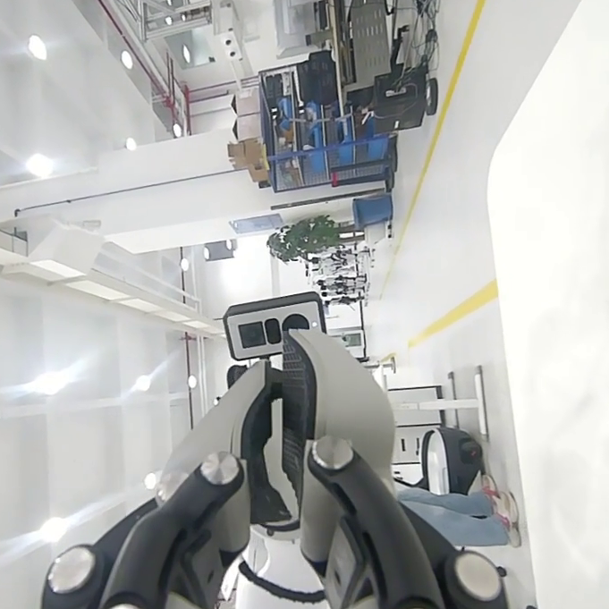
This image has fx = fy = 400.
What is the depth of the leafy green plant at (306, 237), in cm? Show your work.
Actual span ≈ 114.3 cm
Edge pixels: (270, 251), (337, 225)
Apparent span = √((337 − 270)² + (251 − 225)²) = 72 px
Depth = focal length × actual span / apparent span = 400 × 114.3 / 72 = 635.0 cm
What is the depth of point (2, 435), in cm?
426.9
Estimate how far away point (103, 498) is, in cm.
510.8
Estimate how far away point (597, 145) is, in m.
0.29
